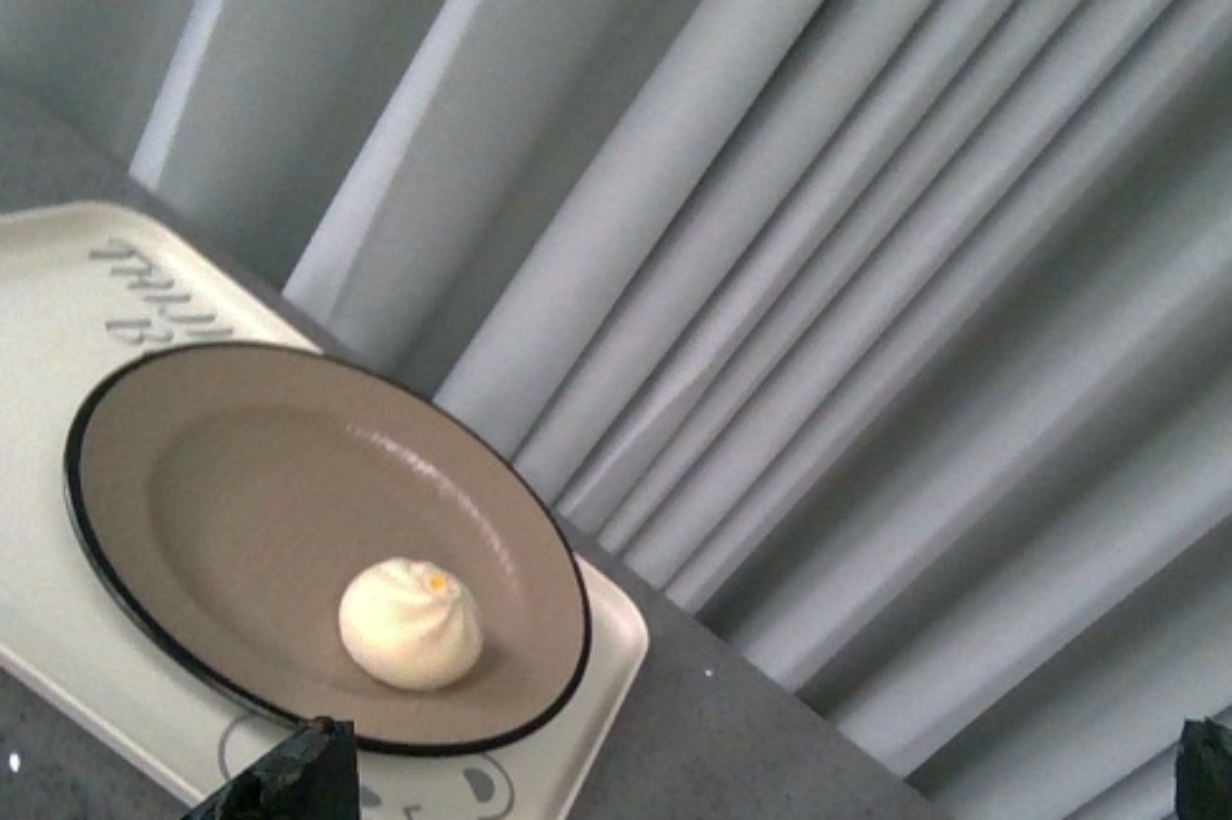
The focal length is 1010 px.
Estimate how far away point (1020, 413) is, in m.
0.54
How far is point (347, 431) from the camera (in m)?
0.48
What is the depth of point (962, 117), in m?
0.46
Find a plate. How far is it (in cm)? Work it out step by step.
Position in the image: (241, 474)
Endpoints: (83, 408), (572, 688)
Size in the image = √((572 - 83)² + (688 - 408)²) = 563 px
True size ≈ 21.6 cm
Distance = focal length · true size / size in the image = 1010 · 21.6 / 563 = 38.7 cm
